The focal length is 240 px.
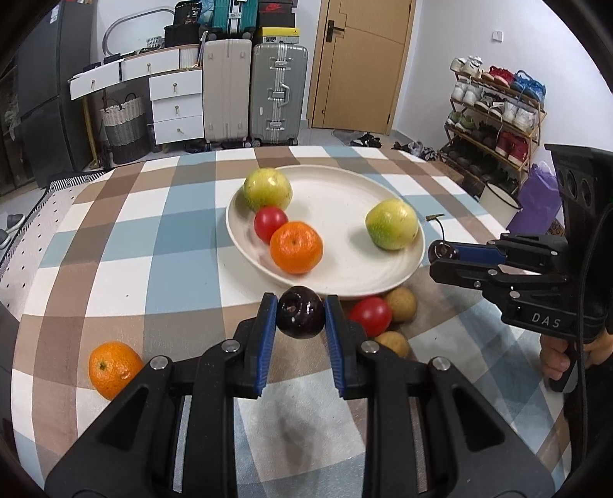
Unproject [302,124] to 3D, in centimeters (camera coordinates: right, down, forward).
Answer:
(-3.7, -124.2, 214.3)

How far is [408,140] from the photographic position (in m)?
2.273

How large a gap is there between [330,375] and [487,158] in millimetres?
1916

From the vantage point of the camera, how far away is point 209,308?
0.603 feet

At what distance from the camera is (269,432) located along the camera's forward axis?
12.2 cm

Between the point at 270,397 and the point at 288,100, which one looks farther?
the point at 288,100

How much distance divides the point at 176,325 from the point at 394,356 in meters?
0.168

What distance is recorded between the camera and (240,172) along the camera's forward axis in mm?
352

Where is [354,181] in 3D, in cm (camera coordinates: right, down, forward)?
(6.5, -9.1, 31.0)

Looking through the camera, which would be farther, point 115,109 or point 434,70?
point 434,70

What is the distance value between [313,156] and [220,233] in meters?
0.258

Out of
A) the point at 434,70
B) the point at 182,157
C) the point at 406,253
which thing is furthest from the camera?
the point at 434,70

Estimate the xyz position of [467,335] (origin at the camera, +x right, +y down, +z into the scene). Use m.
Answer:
(0.162, 0.089, 0.187)

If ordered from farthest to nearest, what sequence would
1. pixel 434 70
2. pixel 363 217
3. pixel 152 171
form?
1. pixel 434 70
2. pixel 152 171
3. pixel 363 217

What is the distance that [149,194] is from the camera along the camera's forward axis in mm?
289

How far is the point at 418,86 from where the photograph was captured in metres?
1.930

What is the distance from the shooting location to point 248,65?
1.224 metres

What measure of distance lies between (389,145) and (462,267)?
2.414m

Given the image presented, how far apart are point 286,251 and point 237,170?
0.727 ft

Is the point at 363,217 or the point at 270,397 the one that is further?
the point at 363,217

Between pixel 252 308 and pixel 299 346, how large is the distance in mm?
51

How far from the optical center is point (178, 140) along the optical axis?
146.2 cm

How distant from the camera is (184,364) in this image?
70mm
